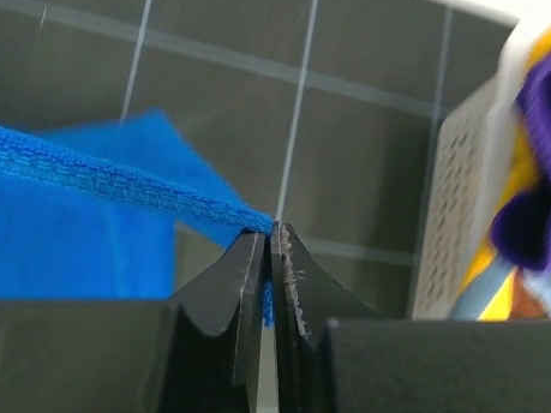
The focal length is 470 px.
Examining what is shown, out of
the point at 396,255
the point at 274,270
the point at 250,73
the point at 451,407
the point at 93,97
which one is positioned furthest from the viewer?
the point at 396,255

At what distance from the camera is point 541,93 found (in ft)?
0.54

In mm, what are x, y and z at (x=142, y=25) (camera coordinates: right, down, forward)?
(-80, -109, 276)

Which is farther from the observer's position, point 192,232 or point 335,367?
point 192,232

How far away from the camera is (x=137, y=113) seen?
0.906 ft

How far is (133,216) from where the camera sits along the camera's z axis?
274mm

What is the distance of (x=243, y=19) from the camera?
0.966 ft

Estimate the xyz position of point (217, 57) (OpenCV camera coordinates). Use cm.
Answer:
(-3.6, -9.4, 29.0)

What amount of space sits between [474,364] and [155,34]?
0.28m

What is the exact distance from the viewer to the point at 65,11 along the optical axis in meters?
0.26

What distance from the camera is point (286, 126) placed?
11.95 inches

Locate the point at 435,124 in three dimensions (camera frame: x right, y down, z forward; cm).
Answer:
(11.6, -6.0, 33.9)

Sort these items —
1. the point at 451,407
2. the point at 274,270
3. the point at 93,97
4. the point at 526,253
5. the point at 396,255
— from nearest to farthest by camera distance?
the point at 451,407
the point at 274,270
the point at 526,253
the point at 93,97
the point at 396,255

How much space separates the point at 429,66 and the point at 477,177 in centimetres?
12.0

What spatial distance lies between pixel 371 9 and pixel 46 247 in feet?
0.85

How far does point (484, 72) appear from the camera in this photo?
350 millimetres

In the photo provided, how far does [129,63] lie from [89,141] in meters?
0.05

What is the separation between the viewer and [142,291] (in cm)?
27.6

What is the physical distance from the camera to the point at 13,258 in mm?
255

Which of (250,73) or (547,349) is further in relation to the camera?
(250,73)

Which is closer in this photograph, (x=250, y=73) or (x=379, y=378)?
(x=379, y=378)

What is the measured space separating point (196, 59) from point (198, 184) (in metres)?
0.08

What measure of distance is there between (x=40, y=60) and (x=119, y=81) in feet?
0.14
